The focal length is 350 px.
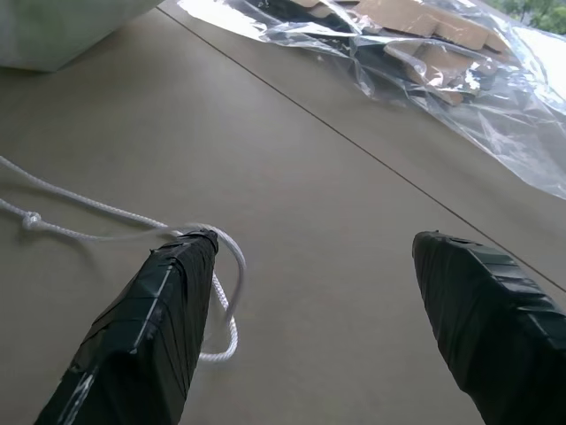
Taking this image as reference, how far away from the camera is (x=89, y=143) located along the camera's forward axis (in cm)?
18.0

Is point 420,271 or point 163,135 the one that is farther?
point 163,135

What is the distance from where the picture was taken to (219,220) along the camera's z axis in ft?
0.559

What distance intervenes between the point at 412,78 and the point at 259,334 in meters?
0.244

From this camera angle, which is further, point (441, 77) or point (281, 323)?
point (441, 77)

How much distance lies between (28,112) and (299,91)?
6.68 inches

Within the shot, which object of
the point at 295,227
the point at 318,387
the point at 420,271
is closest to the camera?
the point at 420,271

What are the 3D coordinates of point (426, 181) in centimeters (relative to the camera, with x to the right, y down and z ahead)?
(9.7, -2.0, 22.6)

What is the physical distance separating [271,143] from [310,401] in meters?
0.143

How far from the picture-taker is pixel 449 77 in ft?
0.903

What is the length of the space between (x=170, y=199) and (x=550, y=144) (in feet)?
0.890

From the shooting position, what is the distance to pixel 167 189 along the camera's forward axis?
0.567 feet

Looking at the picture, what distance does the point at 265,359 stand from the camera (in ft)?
0.435

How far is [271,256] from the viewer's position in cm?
16.5

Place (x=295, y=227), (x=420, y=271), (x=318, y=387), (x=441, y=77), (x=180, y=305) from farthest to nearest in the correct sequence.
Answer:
(x=441, y=77)
(x=295, y=227)
(x=318, y=387)
(x=420, y=271)
(x=180, y=305)

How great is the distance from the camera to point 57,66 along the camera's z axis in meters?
0.215

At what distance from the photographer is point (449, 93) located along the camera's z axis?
0.276 m

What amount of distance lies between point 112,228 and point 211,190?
51 millimetres

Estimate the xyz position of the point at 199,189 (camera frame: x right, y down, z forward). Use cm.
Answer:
(-4.0, -1.2, 17.9)

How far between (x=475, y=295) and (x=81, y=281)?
136mm

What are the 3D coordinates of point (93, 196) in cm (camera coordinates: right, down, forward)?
(-8.4, -0.8, 15.7)

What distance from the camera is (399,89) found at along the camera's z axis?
0.281 meters

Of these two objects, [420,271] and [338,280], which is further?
[338,280]
